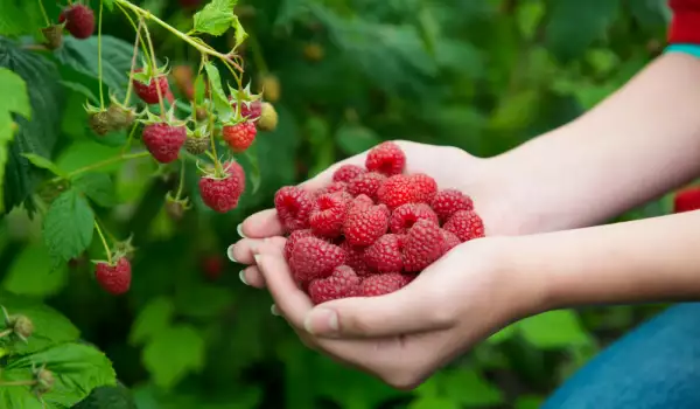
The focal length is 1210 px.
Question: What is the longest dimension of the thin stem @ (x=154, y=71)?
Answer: I'd say 4.1 cm.

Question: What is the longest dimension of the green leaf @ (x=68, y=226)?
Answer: I'd say 3.3 cm.

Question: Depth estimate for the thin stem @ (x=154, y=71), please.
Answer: 53.2 cm, roughly.

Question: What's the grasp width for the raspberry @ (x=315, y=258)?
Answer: Looks like 2.0 cm.

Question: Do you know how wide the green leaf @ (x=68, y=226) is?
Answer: About 2.3 cm.

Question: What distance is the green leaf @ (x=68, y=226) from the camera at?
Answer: Maybe 56.8 cm.

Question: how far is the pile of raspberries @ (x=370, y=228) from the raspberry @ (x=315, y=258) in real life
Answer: Around 4.1 cm.

